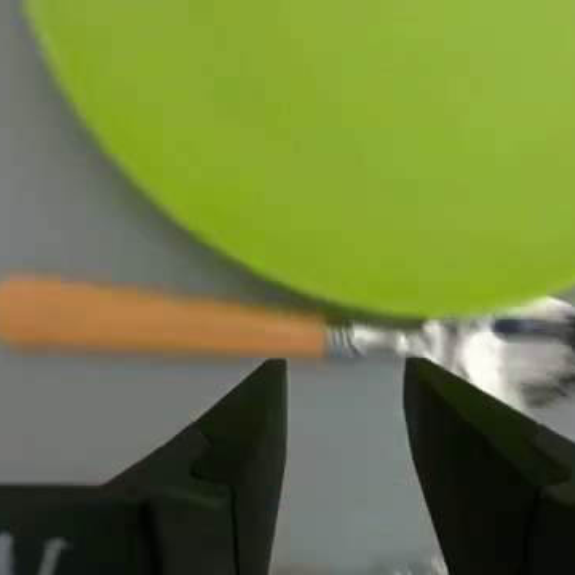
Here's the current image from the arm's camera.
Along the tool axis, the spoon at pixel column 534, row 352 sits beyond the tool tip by 7.0 centimetres.
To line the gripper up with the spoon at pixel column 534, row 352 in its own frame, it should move 7.7 centimetres to the right and 3.0 centimetres down.
